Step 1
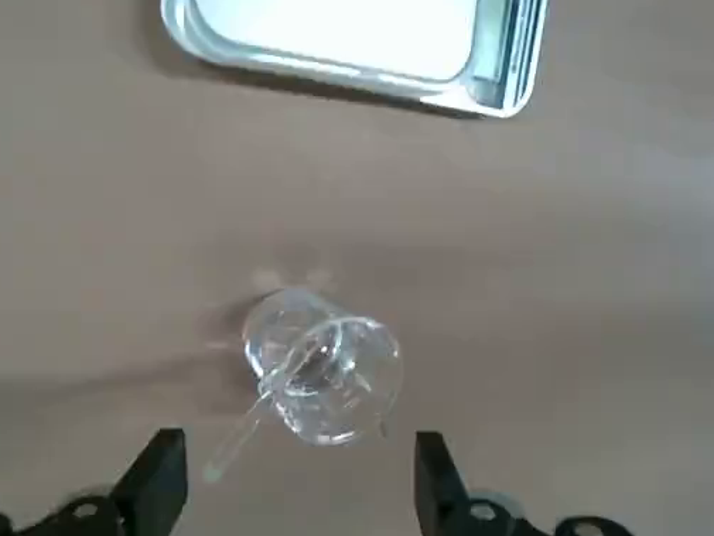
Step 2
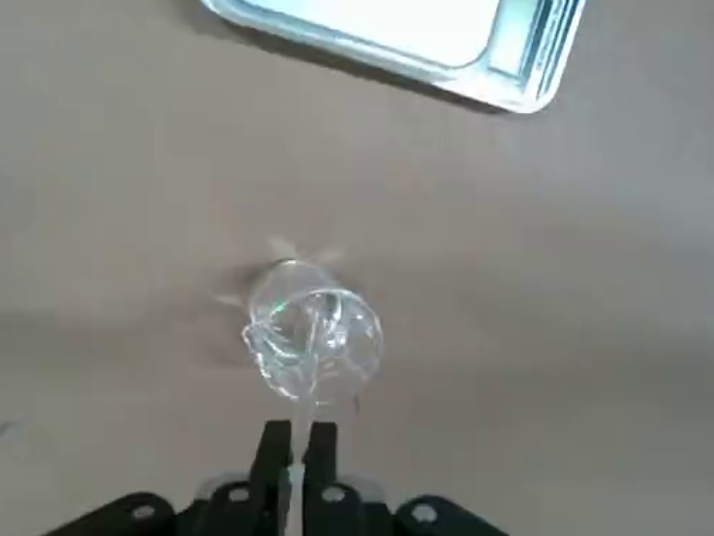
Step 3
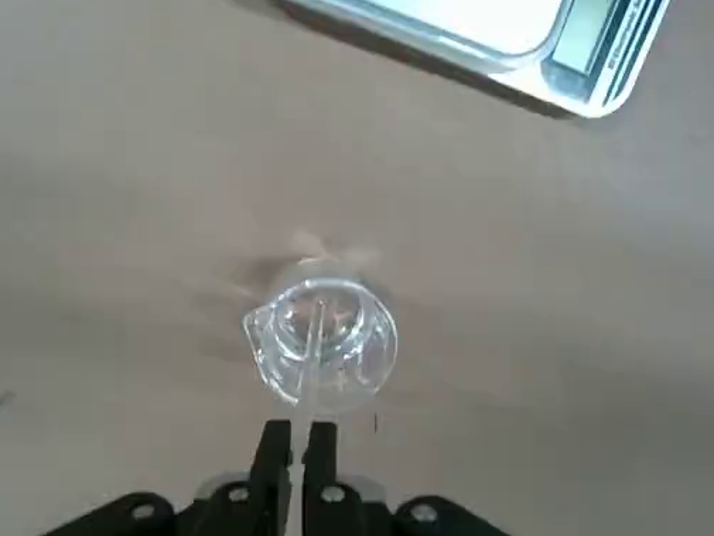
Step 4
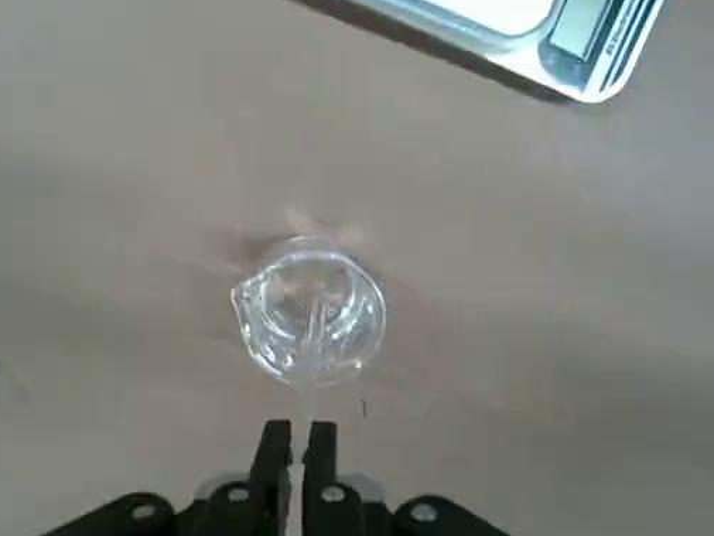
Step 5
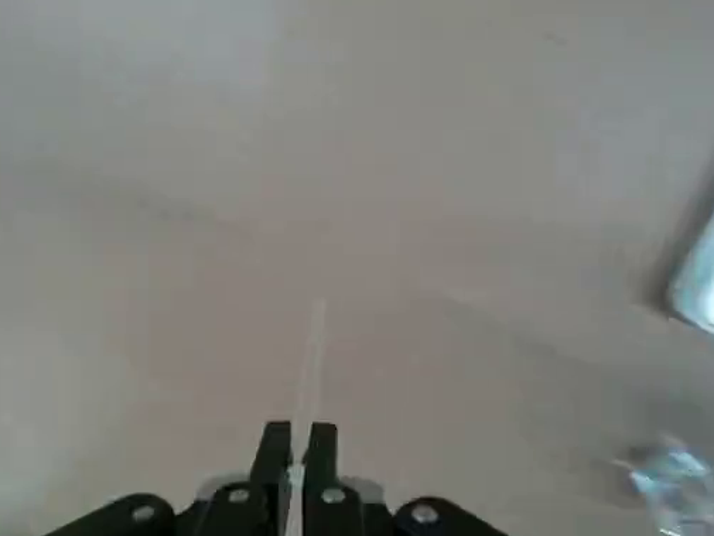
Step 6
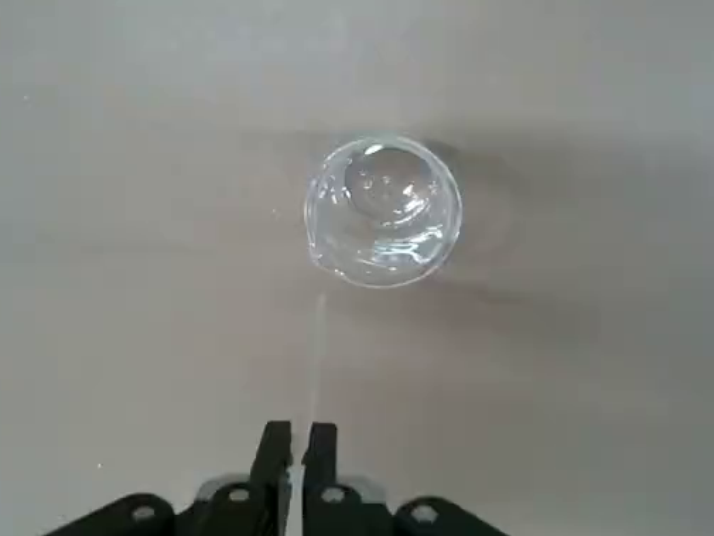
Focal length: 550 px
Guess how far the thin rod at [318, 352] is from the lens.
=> The camera is 0.407 m from the thin rod at [318, 352].
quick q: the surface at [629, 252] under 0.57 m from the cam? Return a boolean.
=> true
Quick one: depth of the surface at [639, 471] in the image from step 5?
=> 0.467 m.
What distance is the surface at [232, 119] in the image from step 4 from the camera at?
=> Estimated at 0.272 m.
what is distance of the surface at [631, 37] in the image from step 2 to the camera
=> 0.338 m.
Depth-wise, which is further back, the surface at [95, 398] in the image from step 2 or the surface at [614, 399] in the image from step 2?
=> The surface at [614, 399] in the image from step 2 is the farther one.
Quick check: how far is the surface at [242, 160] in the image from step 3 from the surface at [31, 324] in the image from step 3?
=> About 0.139 m.
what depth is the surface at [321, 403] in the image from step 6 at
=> That's 0.420 m.
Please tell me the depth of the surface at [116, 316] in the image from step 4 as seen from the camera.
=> Somewhere near 0.282 m.
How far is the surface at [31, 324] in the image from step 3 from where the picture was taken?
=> The depth is 0.275 m.
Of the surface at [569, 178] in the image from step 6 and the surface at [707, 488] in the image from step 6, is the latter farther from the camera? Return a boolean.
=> true
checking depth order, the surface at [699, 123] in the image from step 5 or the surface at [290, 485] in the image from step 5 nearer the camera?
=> The surface at [290, 485] in the image from step 5 is closer to the camera.
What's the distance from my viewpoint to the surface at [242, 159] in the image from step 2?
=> Roughly 0.291 m from the viewpoint.
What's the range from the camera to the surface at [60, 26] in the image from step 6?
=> About 0.353 m.
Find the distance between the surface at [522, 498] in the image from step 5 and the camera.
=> Looks like 0.485 m.
